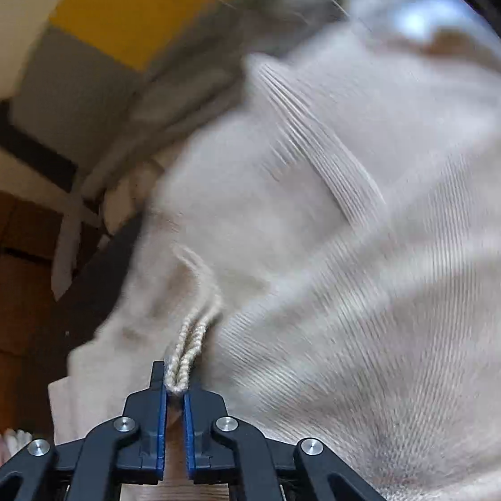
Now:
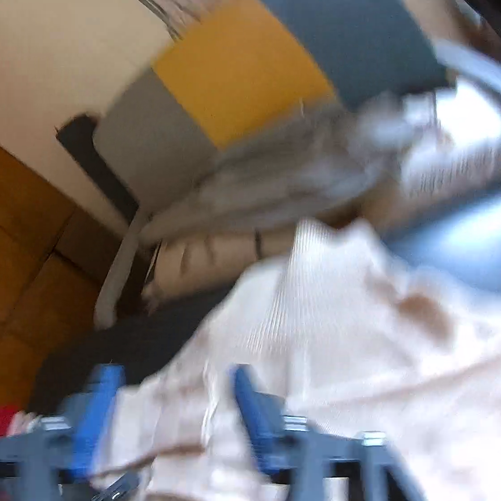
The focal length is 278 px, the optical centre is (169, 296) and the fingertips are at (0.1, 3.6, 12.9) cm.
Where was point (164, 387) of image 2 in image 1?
[127, 322]
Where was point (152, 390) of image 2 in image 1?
[112, 333]
